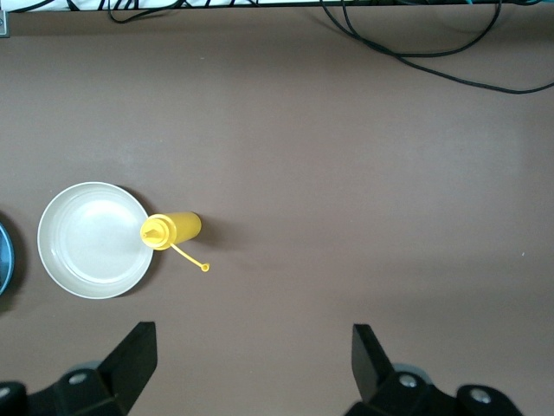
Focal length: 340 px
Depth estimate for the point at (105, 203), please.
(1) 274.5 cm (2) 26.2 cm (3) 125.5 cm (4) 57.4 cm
4
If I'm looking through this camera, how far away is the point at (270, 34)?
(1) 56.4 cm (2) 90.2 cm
1
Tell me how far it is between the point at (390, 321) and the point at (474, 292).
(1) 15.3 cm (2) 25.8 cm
1
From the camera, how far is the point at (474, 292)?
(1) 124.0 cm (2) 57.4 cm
2
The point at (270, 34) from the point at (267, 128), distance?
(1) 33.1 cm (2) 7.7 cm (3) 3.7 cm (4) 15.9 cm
4
